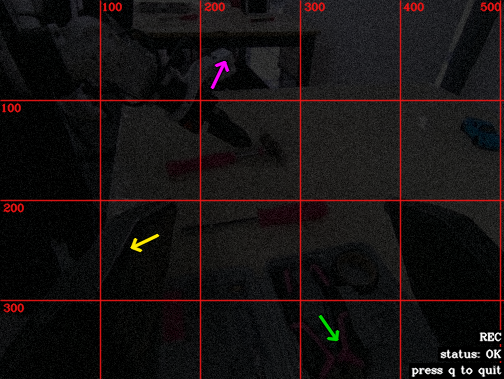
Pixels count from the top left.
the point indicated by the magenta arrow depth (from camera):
39.8cm
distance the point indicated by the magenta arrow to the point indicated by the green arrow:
33.9cm
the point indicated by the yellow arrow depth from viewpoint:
6.7cm
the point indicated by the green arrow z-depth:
23.9cm
